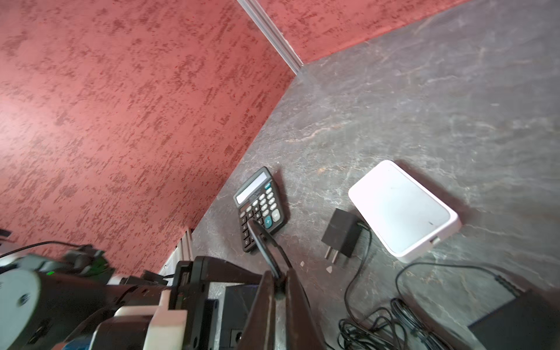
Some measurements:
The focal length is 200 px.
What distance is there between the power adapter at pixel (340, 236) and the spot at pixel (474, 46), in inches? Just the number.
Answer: 12.5
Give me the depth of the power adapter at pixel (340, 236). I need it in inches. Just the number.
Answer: 9.9
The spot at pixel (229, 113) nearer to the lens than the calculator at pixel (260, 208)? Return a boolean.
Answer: False
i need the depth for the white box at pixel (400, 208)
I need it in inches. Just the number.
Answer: 8.7
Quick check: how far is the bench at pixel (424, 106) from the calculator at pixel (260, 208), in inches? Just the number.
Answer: 13.0
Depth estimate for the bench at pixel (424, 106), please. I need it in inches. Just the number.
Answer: 11.4
